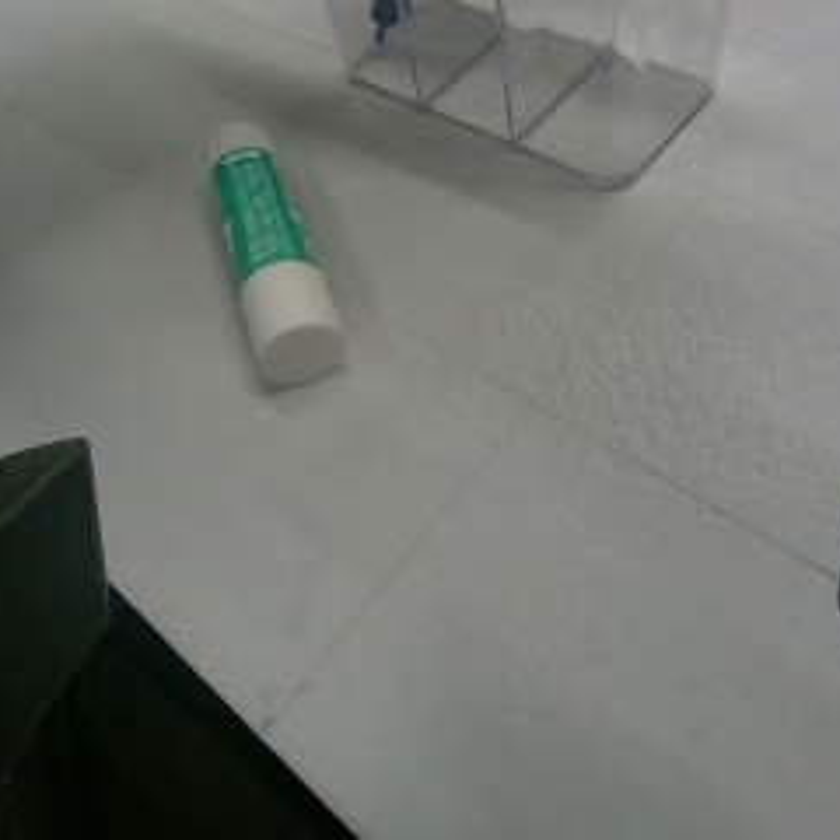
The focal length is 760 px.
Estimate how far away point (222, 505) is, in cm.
21.2
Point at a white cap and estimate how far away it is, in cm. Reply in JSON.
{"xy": [239, 134], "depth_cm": 25.3}
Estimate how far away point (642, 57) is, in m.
0.211
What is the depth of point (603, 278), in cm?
22.5
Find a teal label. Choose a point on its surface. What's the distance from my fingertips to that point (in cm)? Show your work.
Where the fingertips would meet: pixel (461, 463), depth: about 11.2 cm
Teal label: pixel (264, 236), depth: about 22.5 cm
Ahead = object depth - fingertip depth = 22.5 - 11.2 = 11.3 cm
Right of the fingertips: about -4.9 cm
Down from the fingertips: about -6.1 cm
Total distance = sqrt(ahead^2 + right^2 + down^2) = sqrt(11.3^2 + (-4.9)^2 + (-6.1)^2) = 13.7 cm
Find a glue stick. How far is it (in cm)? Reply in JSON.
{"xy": [292, 320], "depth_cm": 20.7}
